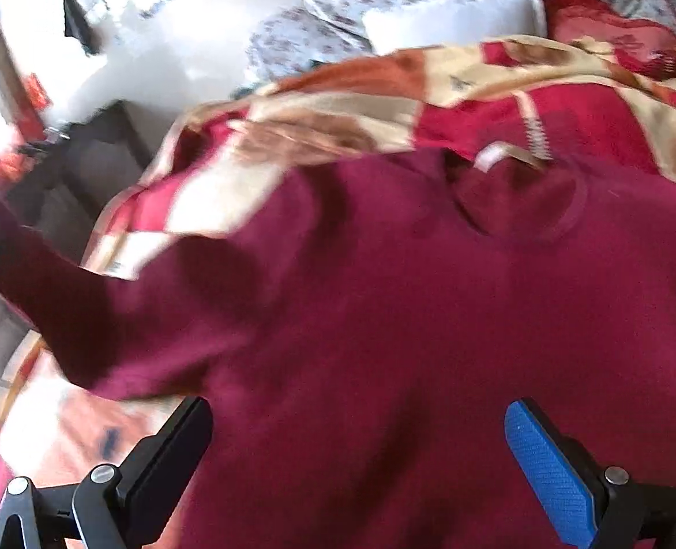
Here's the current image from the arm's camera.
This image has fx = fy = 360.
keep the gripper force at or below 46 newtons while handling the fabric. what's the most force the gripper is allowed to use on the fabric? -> it can use up to 46 newtons.
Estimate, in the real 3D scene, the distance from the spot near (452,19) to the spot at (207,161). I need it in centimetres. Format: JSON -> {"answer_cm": 58.4}
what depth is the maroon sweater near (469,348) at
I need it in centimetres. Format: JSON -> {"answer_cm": 16.5}
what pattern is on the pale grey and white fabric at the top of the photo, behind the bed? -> floral
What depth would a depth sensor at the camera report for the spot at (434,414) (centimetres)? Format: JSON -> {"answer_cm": 15.4}
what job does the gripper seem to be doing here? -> it seems to be handling or folding a garment laid out on a bed.
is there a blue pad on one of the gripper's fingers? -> yes, on the right one
